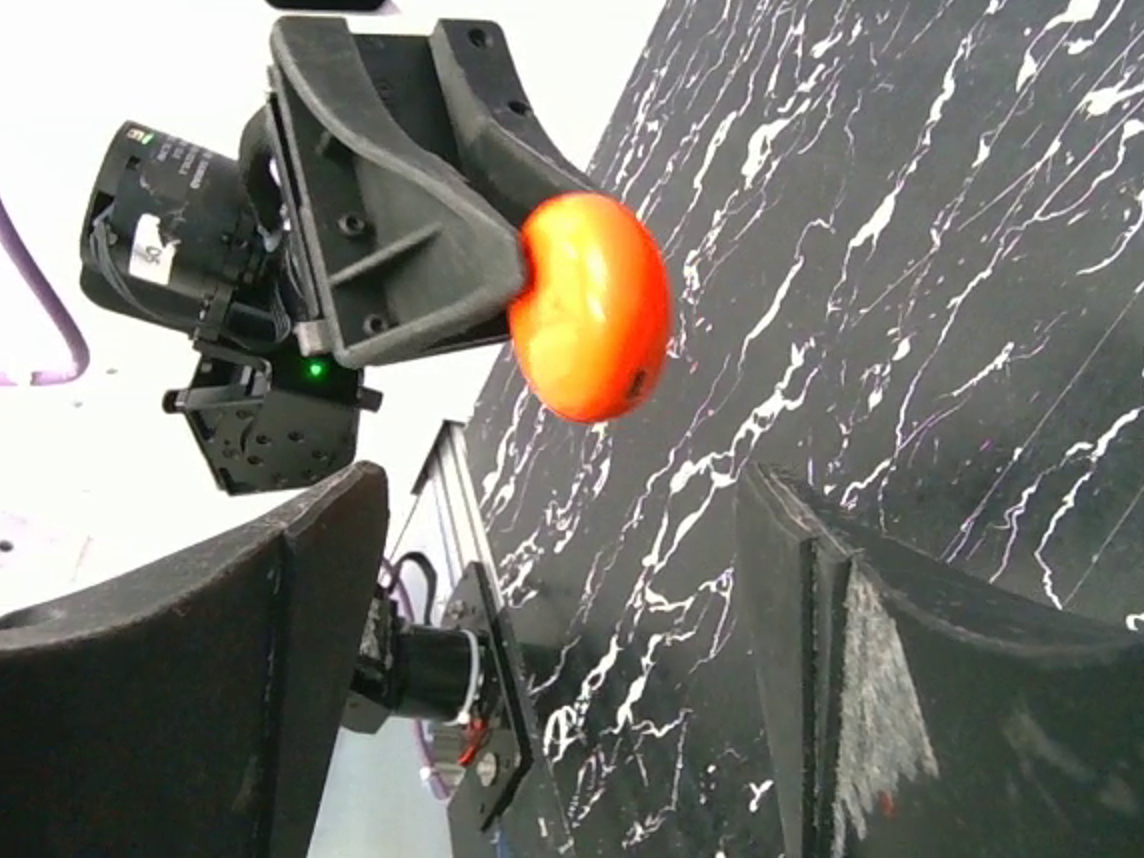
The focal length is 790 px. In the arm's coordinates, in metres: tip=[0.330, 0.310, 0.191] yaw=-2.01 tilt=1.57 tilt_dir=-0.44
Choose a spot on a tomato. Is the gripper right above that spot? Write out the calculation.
Tomato: pixel (593, 309)
Spot straight below the gripper: (1082, 644)
Gap right in the picture ≈ 0.017 m, ignoring height (the point only appears left of the landing spot because of the viewpoint)
Gap up in the picture ≈ 0.028 m
Picture right, in the arm's axes = (cos(yaw), sin(yaw)) = (cos(-2.01), sin(-2.01)) = (-0.425, -0.905)
Picture up, in the arm's axes = (-sin(yaw), cos(yaw)) = (0.905, -0.425)
Move = gap right * picture right + gap up * picture up = 0.017 * (-0.425, -0.905) + 0.028 * (0.905, -0.425) = (0.018, -0.027) m
New position = tip + move = (0.330, 0.310) + (0.018, -0.027) = (0.348, 0.283) m
Length of the move = sqrt(0.018^2 + (-0.027)^2) = 0.032 m
Lined up (within 0.02 m)? 0.032 >= 0.02, so no
